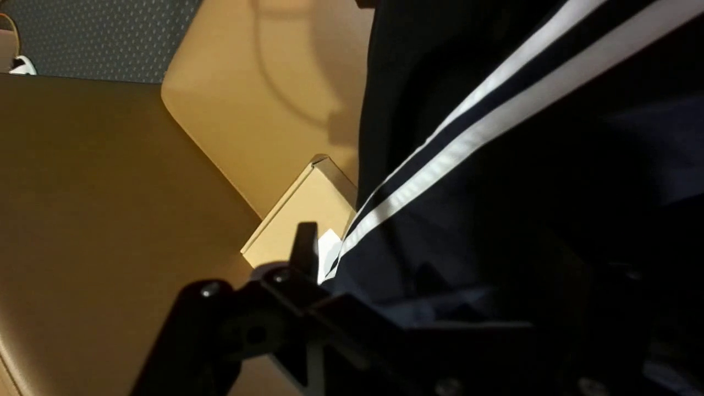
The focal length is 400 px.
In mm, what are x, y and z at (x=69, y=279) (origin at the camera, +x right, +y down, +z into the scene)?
(-219, 62, 311)

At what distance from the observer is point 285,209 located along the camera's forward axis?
38.8 cm

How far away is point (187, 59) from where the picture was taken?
0.47 m

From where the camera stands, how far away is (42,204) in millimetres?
334

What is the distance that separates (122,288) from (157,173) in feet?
0.48

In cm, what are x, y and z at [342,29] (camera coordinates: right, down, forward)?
(-1.0, -14.6, 34.7)

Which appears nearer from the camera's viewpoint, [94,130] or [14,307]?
[14,307]

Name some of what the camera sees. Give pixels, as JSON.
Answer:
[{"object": "small flat carton", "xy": [300, 214]}]

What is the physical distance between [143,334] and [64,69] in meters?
1.43

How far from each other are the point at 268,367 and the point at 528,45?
1.140 ft

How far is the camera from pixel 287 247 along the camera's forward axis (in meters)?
0.40

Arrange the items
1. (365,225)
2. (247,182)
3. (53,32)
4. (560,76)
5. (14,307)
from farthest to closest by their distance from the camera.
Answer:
(53,32)
(247,182)
(14,307)
(365,225)
(560,76)

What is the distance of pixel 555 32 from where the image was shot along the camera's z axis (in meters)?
0.14

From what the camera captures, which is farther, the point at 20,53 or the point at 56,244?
the point at 20,53

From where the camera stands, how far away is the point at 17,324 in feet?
0.89

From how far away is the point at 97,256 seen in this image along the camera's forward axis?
336 mm

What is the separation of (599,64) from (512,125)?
0.04 metres

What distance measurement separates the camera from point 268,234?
1.357 feet
